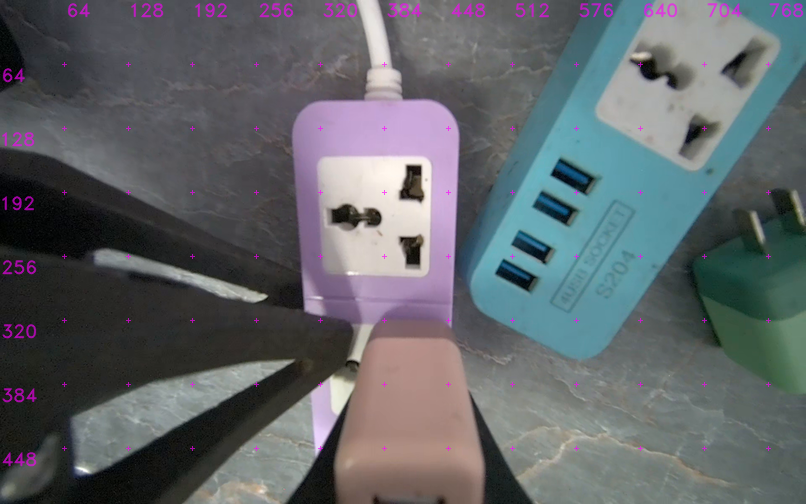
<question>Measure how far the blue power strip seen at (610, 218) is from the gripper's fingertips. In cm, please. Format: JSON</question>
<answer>{"value_cm": 8.4}</answer>
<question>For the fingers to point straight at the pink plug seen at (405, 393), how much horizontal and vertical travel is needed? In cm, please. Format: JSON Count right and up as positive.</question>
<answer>{"right_cm": 0.1, "up_cm": 3.3}</answer>
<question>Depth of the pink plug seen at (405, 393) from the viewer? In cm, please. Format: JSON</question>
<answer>{"value_cm": 6.1}</answer>
